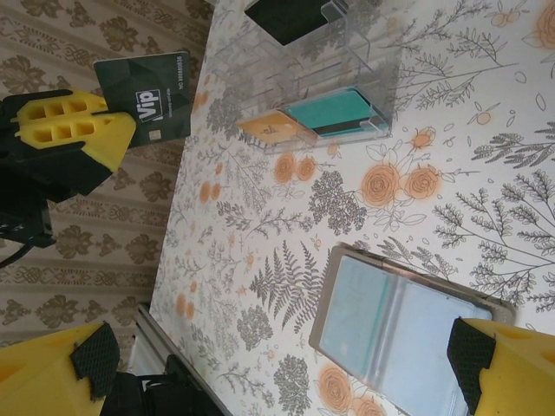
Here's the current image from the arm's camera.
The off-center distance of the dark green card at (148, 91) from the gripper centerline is 8.7 centimeters left.
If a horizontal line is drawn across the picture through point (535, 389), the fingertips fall above it.
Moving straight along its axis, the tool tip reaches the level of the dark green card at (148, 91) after 16.5 centimeters.
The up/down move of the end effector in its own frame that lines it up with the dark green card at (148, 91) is 4.7 centimeters up.
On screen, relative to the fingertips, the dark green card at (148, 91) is higher.
